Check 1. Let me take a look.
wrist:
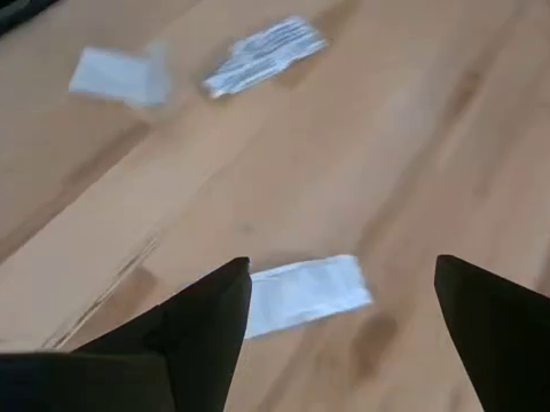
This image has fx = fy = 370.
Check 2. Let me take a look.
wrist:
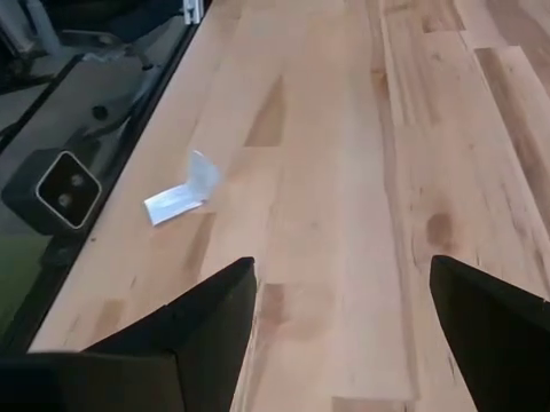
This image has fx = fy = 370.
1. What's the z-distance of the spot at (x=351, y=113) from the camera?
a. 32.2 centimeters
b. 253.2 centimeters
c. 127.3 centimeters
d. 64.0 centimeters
a
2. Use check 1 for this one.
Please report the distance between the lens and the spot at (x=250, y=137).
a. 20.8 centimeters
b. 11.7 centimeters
a
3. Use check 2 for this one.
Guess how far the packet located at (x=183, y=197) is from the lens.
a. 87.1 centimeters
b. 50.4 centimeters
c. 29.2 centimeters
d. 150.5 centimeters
c
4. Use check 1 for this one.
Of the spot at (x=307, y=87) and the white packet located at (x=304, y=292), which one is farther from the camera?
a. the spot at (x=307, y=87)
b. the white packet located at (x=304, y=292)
a
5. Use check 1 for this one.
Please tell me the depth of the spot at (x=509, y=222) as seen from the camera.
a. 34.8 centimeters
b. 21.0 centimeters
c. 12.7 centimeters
b
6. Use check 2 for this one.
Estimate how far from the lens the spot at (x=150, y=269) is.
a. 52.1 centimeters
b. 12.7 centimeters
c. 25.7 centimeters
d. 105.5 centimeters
c
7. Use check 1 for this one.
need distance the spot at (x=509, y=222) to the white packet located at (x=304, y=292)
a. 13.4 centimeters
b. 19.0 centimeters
a
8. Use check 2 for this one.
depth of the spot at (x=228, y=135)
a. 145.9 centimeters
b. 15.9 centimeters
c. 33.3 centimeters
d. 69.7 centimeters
c
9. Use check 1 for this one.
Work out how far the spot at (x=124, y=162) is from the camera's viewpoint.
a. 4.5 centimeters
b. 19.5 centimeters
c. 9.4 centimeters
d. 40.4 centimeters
b
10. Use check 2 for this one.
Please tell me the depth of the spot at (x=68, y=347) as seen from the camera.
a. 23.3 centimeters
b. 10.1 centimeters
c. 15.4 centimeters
a
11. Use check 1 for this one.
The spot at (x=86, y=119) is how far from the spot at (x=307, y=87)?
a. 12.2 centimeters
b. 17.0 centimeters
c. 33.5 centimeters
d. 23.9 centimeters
a
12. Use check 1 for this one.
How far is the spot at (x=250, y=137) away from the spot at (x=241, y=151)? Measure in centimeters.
1.0 centimeters
